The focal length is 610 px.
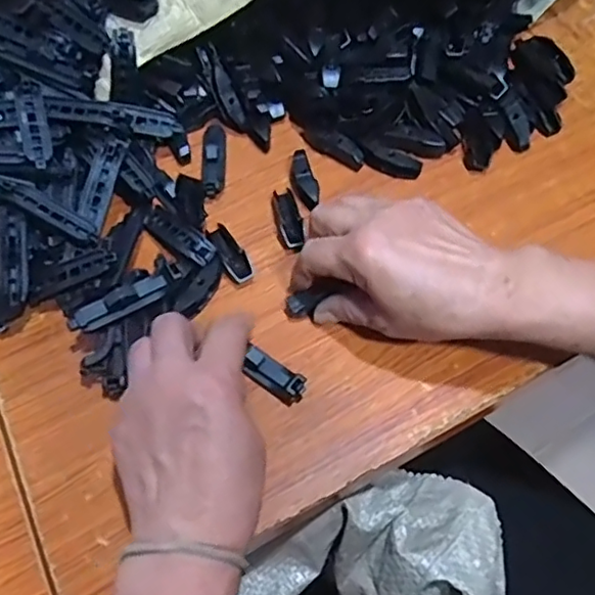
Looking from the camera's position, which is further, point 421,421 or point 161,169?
point 161,169

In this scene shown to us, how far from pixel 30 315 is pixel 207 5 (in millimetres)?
257

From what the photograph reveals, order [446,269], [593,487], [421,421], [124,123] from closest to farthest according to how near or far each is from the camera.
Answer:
[446,269] < [421,421] < [124,123] < [593,487]

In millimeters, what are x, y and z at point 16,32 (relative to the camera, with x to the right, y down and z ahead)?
(-202, -191, 442)

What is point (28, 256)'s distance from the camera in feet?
1.325

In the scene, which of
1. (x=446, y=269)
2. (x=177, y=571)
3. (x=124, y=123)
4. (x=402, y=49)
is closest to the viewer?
(x=177, y=571)

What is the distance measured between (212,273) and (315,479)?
5.98 inches

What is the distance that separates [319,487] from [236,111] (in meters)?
0.287

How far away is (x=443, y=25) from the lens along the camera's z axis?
511 mm

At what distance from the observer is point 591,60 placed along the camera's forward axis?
52.0cm

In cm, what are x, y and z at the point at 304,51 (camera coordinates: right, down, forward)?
(0.5, -19.3, 48.1)

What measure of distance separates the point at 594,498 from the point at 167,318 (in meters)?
0.901

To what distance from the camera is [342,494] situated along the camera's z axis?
0.392 metres

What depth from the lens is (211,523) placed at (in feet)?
0.937

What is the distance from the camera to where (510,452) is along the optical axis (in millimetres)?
512

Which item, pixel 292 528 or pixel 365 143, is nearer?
pixel 292 528

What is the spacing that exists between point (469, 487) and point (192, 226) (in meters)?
0.263

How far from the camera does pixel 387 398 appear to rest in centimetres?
38.6

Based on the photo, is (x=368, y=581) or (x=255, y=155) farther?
(x=255, y=155)

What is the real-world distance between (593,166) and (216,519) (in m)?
0.374

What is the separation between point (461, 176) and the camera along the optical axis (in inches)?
18.20

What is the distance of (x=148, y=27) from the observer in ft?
1.503

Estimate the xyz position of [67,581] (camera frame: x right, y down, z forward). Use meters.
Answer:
(-0.127, 0.157, 0.339)
